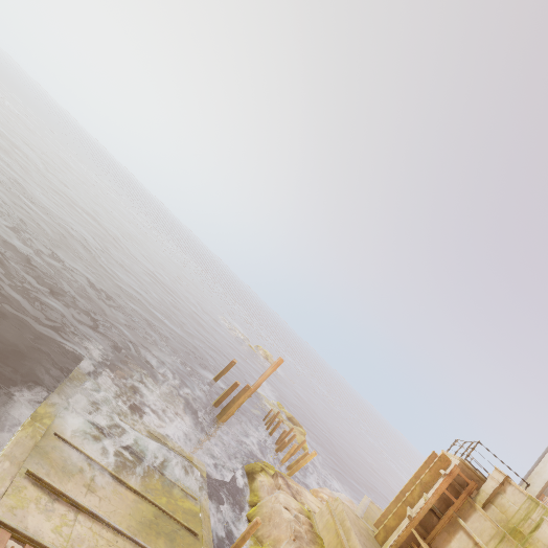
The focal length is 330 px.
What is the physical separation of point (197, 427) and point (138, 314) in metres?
11.7

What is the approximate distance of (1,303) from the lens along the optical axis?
48.3 feet

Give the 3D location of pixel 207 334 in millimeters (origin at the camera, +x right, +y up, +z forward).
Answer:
(-8186, -7379, 42019)

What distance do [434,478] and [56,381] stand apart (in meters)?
16.6

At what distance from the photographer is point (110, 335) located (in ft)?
67.5

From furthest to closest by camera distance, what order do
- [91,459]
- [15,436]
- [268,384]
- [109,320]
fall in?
[268,384], [109,320], [91,459], [15,436]

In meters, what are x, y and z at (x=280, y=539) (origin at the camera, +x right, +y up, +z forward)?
(0.28, -10.30, 13.48)

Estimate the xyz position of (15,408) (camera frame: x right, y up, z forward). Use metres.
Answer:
(-8.18, -4.23, 10.95)

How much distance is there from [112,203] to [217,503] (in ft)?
232

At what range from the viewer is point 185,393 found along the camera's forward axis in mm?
22342

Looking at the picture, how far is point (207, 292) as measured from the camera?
77998 mm

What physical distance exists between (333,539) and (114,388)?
11.1 m

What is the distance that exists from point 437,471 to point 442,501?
1800mm

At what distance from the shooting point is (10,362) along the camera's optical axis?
12453 millimetres

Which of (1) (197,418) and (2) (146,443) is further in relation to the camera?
(1) (197,418)

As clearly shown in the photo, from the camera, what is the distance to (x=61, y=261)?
2370 centimetres

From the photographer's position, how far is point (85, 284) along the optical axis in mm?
23787

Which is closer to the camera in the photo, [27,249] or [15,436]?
[15,436]

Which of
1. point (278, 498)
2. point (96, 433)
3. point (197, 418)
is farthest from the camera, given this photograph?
point (197, 418)

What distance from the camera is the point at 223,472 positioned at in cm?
1807

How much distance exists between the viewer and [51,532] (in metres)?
7.73

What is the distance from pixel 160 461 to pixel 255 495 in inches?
224

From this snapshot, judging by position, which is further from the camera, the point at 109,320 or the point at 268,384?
the point at 268,384
